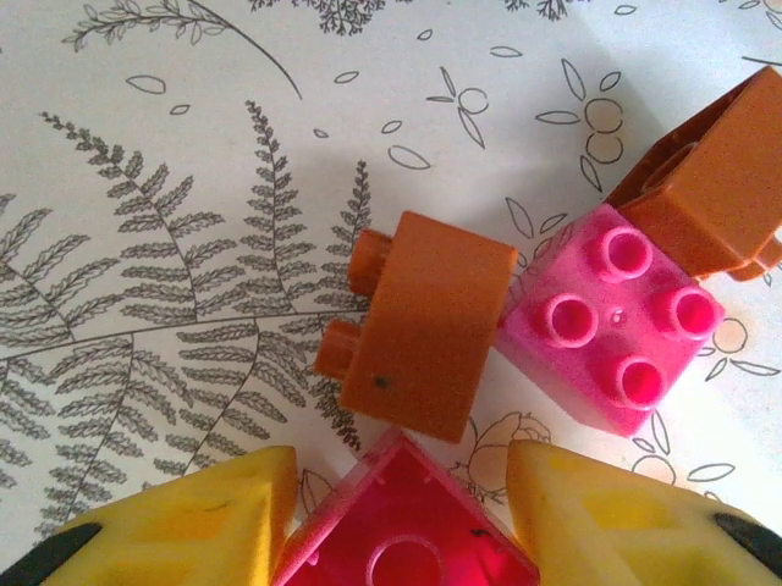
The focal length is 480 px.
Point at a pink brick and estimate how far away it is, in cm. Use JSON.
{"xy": [391, 537], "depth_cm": 7.5}
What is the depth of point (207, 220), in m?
0.102
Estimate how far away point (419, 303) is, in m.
0.071
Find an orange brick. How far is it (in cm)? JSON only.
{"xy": [422, 324], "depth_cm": 7.1}
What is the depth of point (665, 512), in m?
0.066
